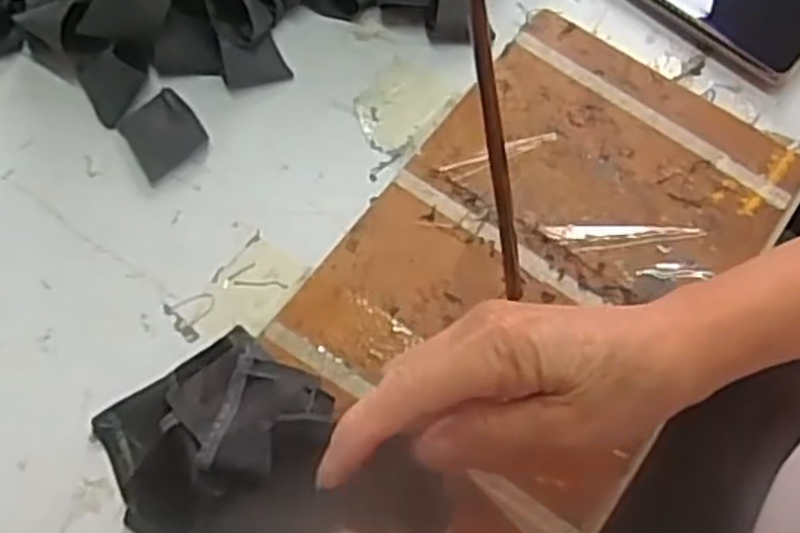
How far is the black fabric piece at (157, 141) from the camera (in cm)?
47.2
